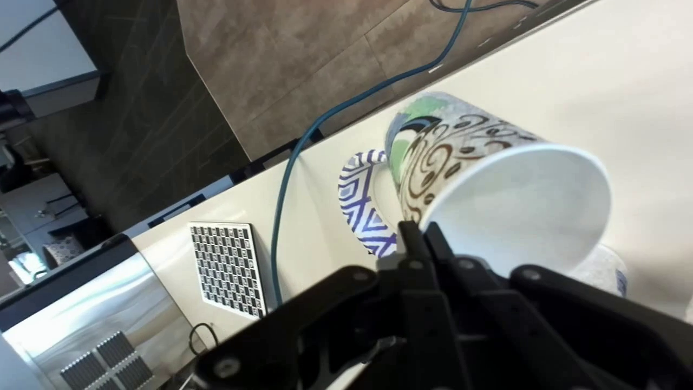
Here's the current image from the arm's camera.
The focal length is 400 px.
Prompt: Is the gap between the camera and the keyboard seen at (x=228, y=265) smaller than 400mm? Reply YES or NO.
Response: NO

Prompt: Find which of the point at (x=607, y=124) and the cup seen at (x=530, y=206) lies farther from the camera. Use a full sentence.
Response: Between the point at (x=607, y=124) and the cup seen at (x=530, y=206), the object deeper in the scene is the point at (x=607, y=124).

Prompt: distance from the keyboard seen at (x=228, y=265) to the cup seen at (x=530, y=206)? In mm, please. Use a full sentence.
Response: The Euclidean distance from the keyboard seen at (x=228, y=265) to the cup seen at (x=530, y=206) measures 791mm.

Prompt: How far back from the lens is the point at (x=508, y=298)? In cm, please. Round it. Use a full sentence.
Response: The z-distance from the camera to the point at (x=508, y=298) is 10cm.

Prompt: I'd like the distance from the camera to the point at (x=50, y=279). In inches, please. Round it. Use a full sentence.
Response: Along the camera's viewing axis, the point at (x=50, y=279) is 56in out.

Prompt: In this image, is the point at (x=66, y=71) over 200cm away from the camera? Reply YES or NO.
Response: YES

